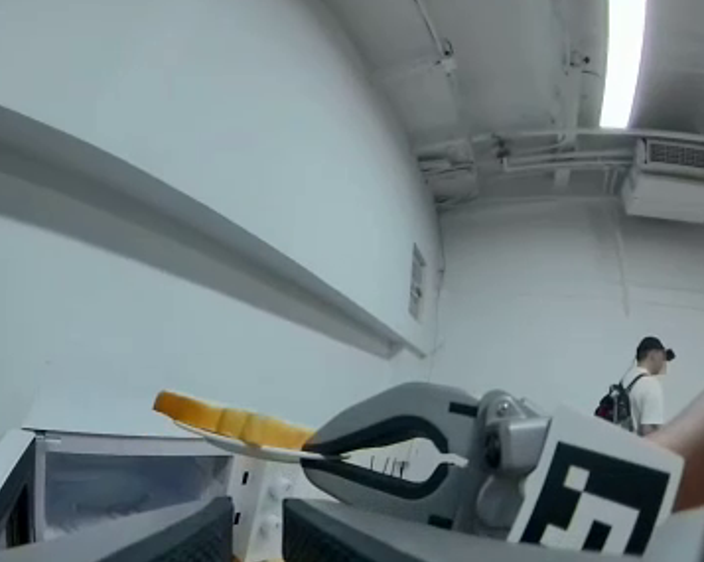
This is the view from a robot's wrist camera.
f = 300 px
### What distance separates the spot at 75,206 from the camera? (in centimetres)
53.2 centimetres

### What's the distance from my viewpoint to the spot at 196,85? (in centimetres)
72.3 centimetres

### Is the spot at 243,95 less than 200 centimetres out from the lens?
Yes

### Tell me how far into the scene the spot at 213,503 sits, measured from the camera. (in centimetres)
7.8 centimetres

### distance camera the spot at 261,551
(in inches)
14.7 inches

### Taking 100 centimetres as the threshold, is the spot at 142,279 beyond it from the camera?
No

